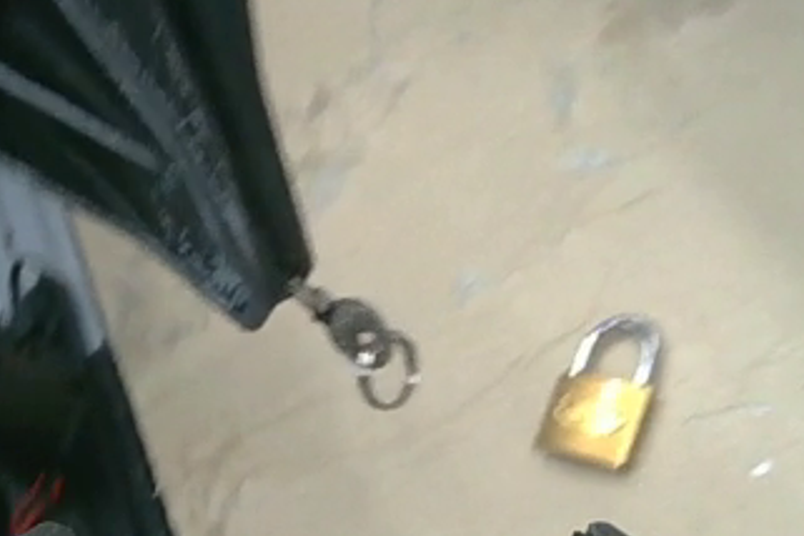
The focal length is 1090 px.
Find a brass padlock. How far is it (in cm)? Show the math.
Location: (599, 402)
Opposite edges: (566, 376), (648, 405)
Apparent size = √((648 − 566)² + (405 − 376)²) = 87 px
True size ≈ 3.3 cm
Distance from the camera = focal length × true size / apparent size = 1090 × 3.3 / 87 = 41.3 cm
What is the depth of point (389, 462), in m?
0.46
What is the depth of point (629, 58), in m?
0.46
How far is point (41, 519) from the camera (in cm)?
56.2
